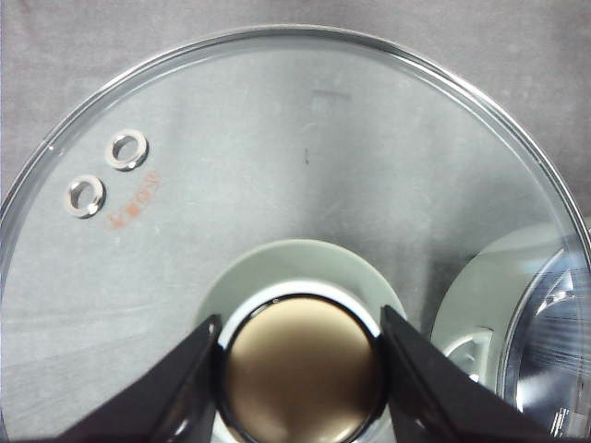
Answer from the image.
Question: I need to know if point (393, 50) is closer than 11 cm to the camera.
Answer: Nope.

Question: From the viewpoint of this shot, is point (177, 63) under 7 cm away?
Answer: Nope.

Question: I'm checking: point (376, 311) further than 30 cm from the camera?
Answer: Nope.

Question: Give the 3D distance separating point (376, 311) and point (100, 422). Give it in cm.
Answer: 9

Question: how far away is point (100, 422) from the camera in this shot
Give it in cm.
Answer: 7

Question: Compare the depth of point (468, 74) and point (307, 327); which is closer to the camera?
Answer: point (307, 327)

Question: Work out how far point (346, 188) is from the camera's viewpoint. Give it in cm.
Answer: 41

